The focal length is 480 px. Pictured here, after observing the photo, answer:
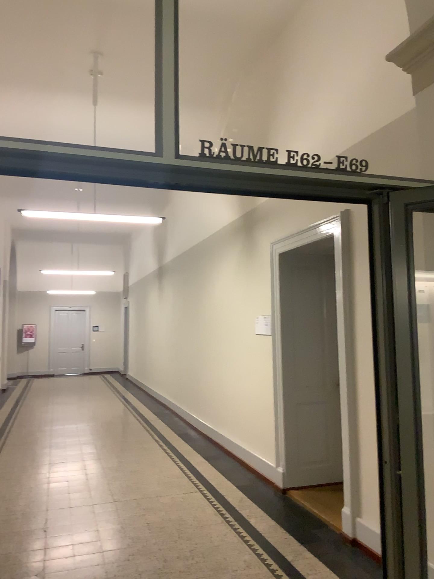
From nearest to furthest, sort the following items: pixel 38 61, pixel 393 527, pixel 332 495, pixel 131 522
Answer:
pixel 38 61, pixel 393 527, pixel 131 522, pixel 332 495

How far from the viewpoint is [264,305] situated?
192 inches

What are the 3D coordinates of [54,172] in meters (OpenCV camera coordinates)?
(-0.51, -0.35, 1.52)

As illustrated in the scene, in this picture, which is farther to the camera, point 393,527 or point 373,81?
point 373,81

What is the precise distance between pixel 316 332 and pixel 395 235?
130 inches

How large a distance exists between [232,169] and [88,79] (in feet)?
1.84

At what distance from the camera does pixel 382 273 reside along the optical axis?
1787mm

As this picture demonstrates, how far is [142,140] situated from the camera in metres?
1.60

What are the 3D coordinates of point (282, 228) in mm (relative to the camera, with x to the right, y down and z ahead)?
(650, -535, 4695)

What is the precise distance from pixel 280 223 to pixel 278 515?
264 cm

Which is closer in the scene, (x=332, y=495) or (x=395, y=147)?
(x=395, y=147)

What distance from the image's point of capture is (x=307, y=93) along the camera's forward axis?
4.43m

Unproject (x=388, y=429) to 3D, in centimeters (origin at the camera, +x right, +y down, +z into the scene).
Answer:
(63, 53, 175)

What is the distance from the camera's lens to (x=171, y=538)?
11.9 feet

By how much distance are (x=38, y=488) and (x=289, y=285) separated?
10.4 ft

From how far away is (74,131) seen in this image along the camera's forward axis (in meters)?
1.53

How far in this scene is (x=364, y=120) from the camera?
11.7ft

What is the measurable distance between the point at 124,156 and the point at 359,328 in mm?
2583

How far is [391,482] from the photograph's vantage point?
1670 mm

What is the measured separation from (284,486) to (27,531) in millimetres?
2325

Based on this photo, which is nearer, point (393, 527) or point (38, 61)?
point (38, 61)

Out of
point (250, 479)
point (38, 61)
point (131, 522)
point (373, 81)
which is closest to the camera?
point (38, 61)

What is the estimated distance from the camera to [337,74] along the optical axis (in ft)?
12.9
